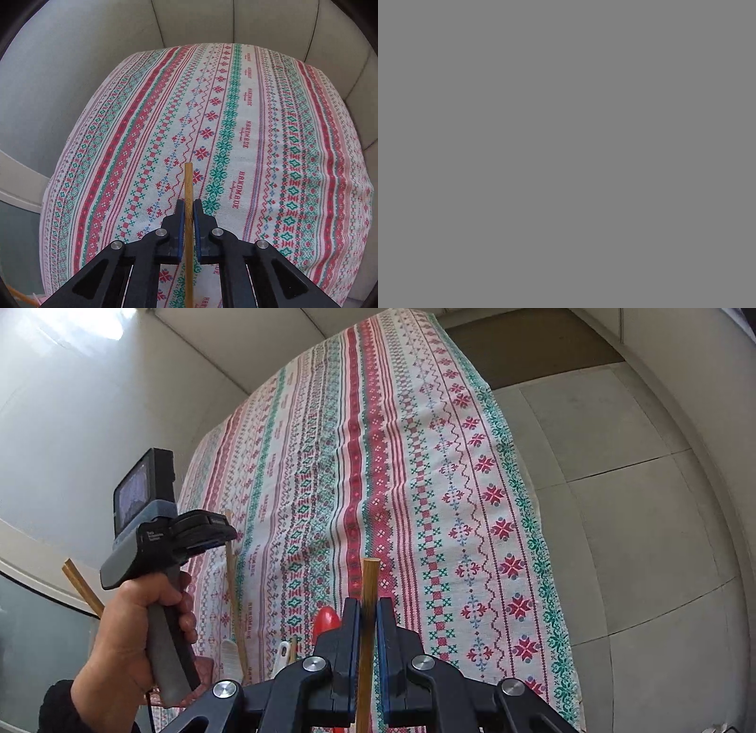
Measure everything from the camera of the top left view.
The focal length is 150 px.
Which is the more faraway one, the point at [125, 124] or the wooden chopstick at [188, 182]?
Answer:
The point at [125, 124]
Of the patterned cloth at [259, 141] and the point at [189, 53], is the latter farther from the camera? Return a boolean.
Answer:
True
Given the point at [219, 113] and the point at [119, 233], return the one closer to the camera.
Answer:
The point at [119, 233]
What is the distance between the camera and the point at [267, 92]? Roughly is fine. Say it as you would aloud.
Answer:
One hundred ninety-eight millimetres
The point at [82, 254] or the point at [109, 114]: which one is farther away from the camera?
Answer:
The point at [109, 114]
Estimate how far the point at [267, 92] lies from the patterned cloth at [259, 141] in the physical scene. Roughly is fine. Say it as you would aloud.
Answer:
One hundred nine millimetres
Could you tell me how far apart the wooden chopstick at [188, 182] and the point at [125, 124] really are? Roughly is fine. Say it as you would aloud.
Answer:
One hundred fifty-one millimetres
